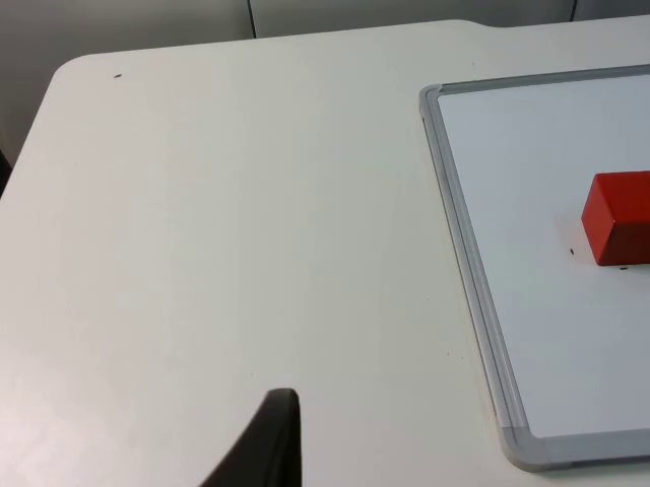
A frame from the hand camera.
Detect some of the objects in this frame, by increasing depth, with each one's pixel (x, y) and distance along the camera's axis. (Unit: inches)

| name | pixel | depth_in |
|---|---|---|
| red block | [615, 218] | 17.0 |
| whiteboard with gray frame | [563, 338] | 17.1 |

